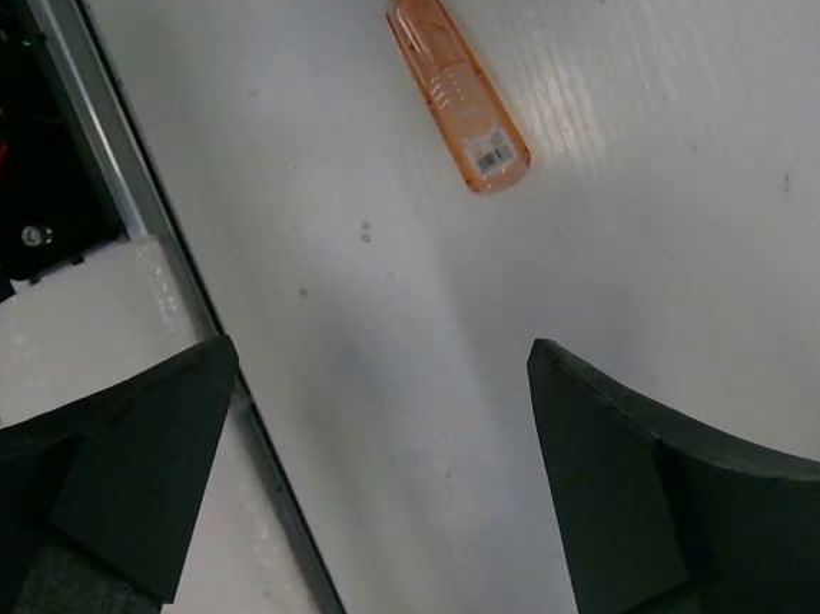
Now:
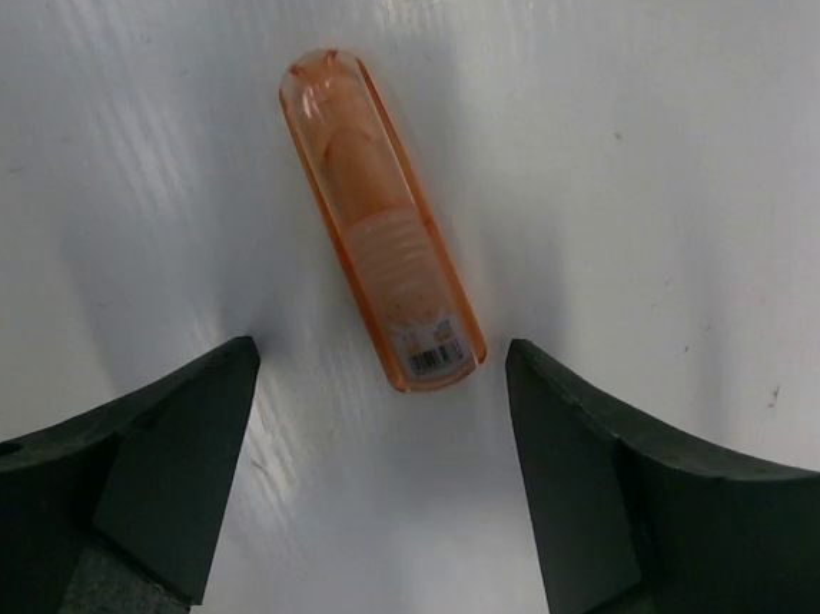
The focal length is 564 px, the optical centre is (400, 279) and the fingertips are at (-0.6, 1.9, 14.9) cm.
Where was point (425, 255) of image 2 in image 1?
[478, 91]
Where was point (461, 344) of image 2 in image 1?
[510, 147]
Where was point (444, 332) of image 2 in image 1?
[496, 139]
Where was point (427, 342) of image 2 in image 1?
[486, 148]
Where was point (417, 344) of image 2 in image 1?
[479, 150]
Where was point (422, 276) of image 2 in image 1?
[477, 104]
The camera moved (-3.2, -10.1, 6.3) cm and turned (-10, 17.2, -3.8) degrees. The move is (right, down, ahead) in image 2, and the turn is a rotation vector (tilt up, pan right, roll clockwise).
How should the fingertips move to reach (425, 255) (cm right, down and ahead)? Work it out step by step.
Match in image 1: (478, 91)
Lens distortion: small
With the camera's turn undone = (478, 91) rotated by (10, -17.2, 3.8) degrees = (323, -27)
Disparity in y = -27 - 255 = -282 px
Pixels from centre = -27 - 279 = -306 px
Depth = (focal length * move down - pixels from centre * move ahead) / disparity = (564 * (-10.1) - (-306) * 6.3) / (-282) = (-5696.4 - (-1927.8)) / (-282) = -3768.6 / (-282) = 13.4 cm
Right of the camera = (x - centre x) * depth / focal length = (425 - 400) * 13.4 / 564 = 0.6 cm
Down from the camera = (y - centre y) * depth / focal length = (255 - 279) * 13.4 / 564 = -0.6 cm
From the fingertips = (right, down, depth) - fingertips = (0.6, -0.6, 13.4) - (-0.6, 1.9, 14.9) = (1.2, -2.5, -1.5) cm
Between the fingers? no
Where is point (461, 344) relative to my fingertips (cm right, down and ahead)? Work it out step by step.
Match in image 1: (510, 147)
Lens distortion: small
With the camera's turn undone = (510, 147) rotated by (10, -17.2, 3.8) degrees = (352, 42)
Disparity in y = 42 - 344 = -302 px
Pixels from centre = 42 - 279 = -237 px
Depth = (focal length * move down - pixels from centre * move ahead) / disparity = (564 * (-10.1) - (-237) * 6.3) / (-302) = (-5696.4 - (-1493.1)) / (-302) = -4203.3 / (-302) = 13.9 cm
Right of the camera = (x - centre x) * depth / focal length = (461 - 400) * 13.9 / 564 = 1.5 cm
Down from the camera = (y - centre y) * depth / focal length = (344 - 279) * 13.9 / 564 = 1.6 cm
From the fingertips = (right, down, depth) - fingertips = (1.5, 1.6, 13.9) - (-0.6, 1.9, 14.9) = (2.1, -0.3, -1.0) cm
Between the fingers? maybe
